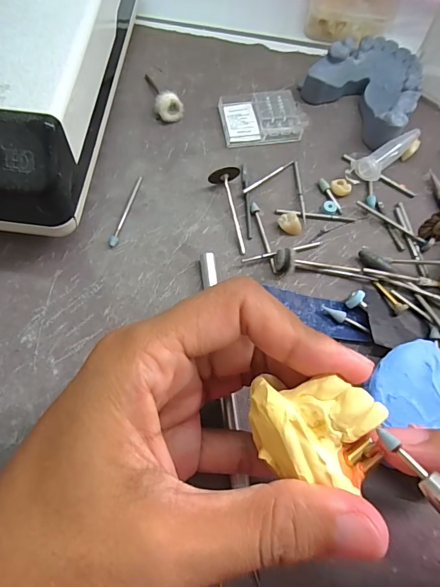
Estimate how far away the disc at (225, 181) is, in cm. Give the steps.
Endpoints: (234, 166), (241, 255)
True span ~ 4.7 cm
Apparent span = sqrt((241 - 234)**2 + (255 - 166)**2) = 89 px
Focal length ~ 400 px
Distance from the camera = focal length * true span / apparent span = 400 * 4.7 / 89 = 21.1 cm
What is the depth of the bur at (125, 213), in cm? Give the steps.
Endpoints: (142, 177), (109, 248)
True span ~ 4.2 cm
Apparent span = sqrt((142 - 109)**2 + (248 - 177)**2) = 78 px
Distance from the camera = focal length * true span / apparent span = 400 * 4.2 / 78 = 21.5 cm
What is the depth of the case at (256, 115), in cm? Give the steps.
Endpoints: (221, 124), (304, 115)
True span ~ 5.0 cm
Apparent span = sqrt((304 - 221)**2 + (124 - 115)**2) = 83 px
Distance from the camera = focal length * true span / apparent span = 400 * 5.0 / 83 = 24.1 cm
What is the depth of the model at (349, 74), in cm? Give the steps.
Endpoints: (314, 63), (405, 130)
True span ~ 6.6 cm
Apparent span = sqrt((405 - 314)**2 + (130 - 63)**2) = 113 px
Distance from the camera = focal length * true span / apparent span = 400 * 6.6 / 113 = 23.4 cm
